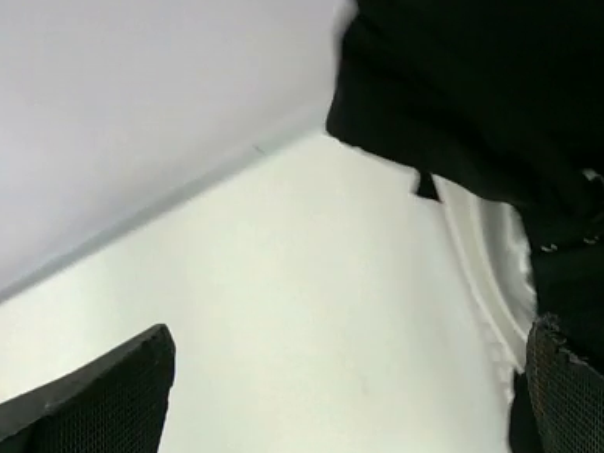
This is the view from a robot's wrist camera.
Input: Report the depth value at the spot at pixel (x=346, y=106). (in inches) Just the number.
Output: 9.1
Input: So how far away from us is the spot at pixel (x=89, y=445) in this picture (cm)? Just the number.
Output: 10.4
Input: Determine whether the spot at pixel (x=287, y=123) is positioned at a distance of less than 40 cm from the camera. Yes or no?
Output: no
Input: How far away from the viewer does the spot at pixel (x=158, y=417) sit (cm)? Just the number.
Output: 13.9
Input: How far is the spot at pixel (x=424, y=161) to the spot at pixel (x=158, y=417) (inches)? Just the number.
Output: 5.9
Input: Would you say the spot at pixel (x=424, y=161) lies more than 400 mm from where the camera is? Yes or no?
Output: no
